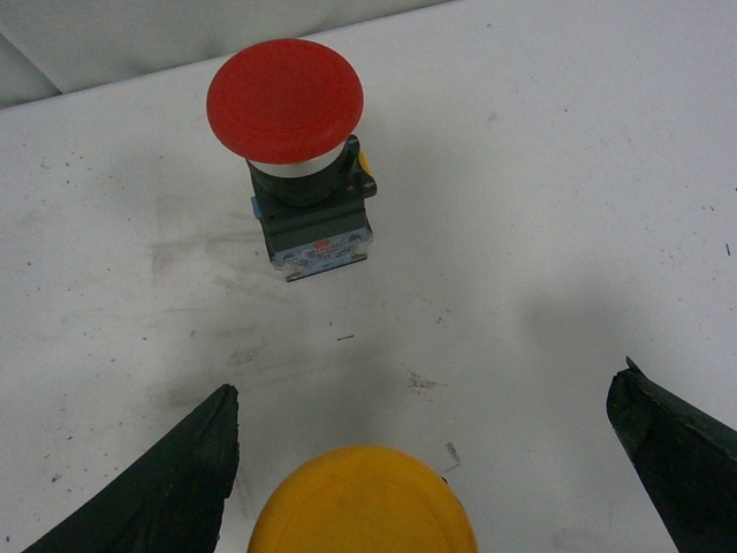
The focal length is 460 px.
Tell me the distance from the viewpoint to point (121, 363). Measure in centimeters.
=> That's 16.1 cm.
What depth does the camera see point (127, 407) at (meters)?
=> Its depth is about 0.155 m.
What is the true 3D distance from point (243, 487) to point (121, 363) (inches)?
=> Approximately 2.4 in.
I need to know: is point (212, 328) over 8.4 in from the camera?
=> Nope.
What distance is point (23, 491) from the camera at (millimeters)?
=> About 145 mm.
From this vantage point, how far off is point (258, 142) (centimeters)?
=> 10.6 cm.
